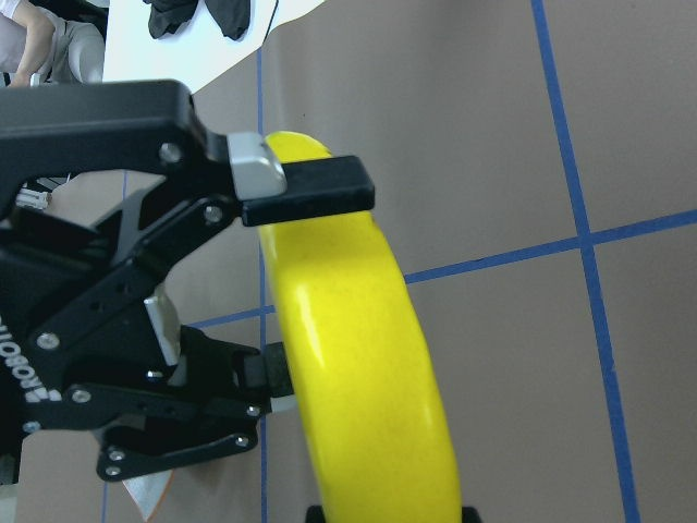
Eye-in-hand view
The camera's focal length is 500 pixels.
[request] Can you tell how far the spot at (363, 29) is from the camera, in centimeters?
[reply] It's about 61.8 centimeters away.
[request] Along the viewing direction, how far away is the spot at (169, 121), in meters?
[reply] It's roughly 0.122 meters from the lens.
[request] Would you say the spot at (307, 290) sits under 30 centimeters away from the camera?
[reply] yes
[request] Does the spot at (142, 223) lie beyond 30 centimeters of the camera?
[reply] no
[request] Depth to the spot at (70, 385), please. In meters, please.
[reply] Depth: 0.167 meters.
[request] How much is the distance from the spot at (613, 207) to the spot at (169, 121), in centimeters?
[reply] The distance is about 37.8 centimeters.
